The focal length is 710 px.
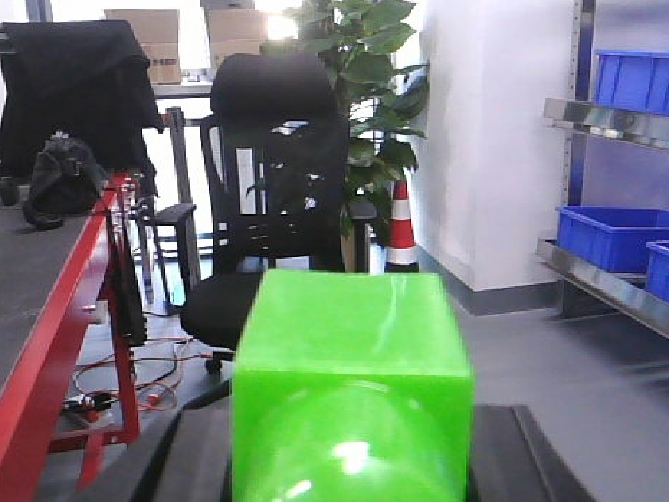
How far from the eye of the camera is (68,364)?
1059 mm

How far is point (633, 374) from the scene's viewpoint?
2.35 m

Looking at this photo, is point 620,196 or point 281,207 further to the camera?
point 620,196

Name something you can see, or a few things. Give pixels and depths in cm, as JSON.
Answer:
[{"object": "blue bins", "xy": [616, 239], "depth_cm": 226.6}, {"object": "green block", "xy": [353, 356], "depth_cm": 9.2}]

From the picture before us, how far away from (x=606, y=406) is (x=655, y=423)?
14.5cm

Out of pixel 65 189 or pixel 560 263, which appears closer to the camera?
pixel 65 189

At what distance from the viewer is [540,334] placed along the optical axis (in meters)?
2.67

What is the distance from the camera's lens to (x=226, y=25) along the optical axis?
2859mm

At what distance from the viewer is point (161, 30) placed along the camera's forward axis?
2788 mm

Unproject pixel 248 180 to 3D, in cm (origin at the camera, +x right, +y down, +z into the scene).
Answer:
(-27.7, -22.7, 228.5)

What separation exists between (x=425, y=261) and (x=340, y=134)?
3.762ft

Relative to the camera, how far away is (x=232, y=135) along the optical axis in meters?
2.25

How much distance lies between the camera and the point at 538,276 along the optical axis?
110.69 inches

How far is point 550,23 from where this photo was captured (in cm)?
250.6

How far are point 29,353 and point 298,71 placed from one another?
1.46 metres

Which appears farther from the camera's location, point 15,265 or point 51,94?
point 51,94

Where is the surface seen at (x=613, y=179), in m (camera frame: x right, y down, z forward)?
(1.067, -0.275, 2.734)
